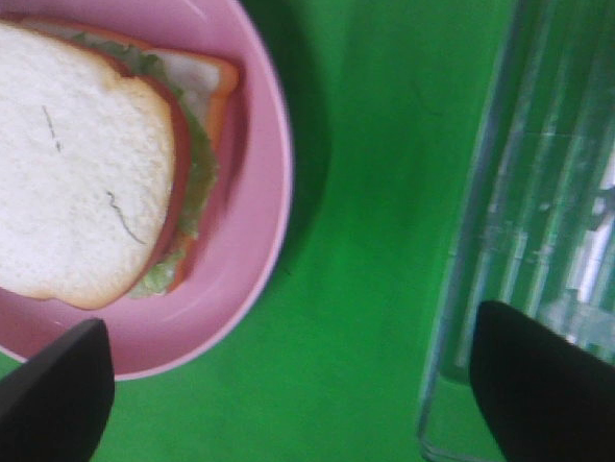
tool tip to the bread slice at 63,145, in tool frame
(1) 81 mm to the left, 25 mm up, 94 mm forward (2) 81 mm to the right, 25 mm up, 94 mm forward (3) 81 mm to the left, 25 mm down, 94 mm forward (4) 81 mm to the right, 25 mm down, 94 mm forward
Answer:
1
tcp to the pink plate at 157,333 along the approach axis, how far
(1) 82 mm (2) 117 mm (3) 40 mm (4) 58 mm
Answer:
2
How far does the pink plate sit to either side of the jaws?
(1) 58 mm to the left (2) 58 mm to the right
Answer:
1
